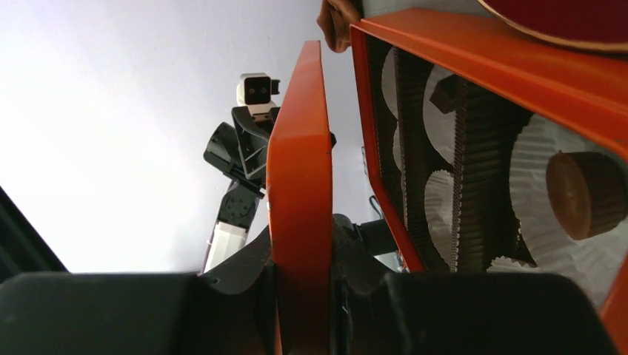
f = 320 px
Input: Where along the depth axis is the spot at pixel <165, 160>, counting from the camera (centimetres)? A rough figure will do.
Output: Depth: 81 centimetres.
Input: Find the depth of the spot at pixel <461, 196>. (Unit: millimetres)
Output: The spot at pixel <461, 196> sits about 182 millimetres away.
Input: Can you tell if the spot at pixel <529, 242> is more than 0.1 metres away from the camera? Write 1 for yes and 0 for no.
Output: 1
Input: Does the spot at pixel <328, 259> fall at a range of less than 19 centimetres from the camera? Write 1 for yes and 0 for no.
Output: 1
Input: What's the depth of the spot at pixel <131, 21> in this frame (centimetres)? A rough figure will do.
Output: It's about 65 centimetres away.
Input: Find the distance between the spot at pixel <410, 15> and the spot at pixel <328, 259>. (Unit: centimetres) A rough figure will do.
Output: I'd say 24 centimetres.
